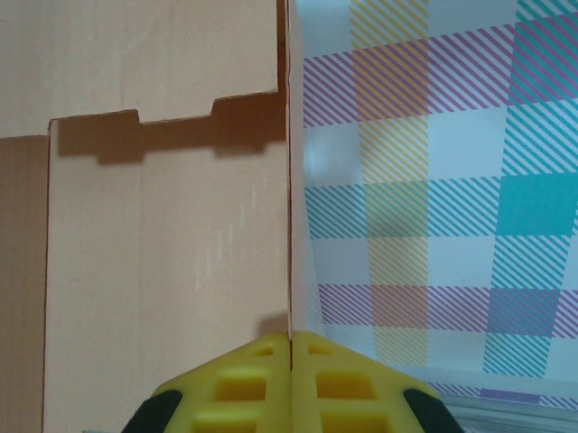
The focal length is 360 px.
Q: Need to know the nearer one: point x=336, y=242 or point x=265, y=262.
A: point x=265, y=262
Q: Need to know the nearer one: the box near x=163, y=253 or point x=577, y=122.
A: the box near x=163, y=253
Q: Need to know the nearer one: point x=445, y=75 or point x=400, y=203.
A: point x=445, y=75
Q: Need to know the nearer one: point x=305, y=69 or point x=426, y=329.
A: point x=305, y=69
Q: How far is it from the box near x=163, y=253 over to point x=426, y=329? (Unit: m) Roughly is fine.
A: 0.56 m
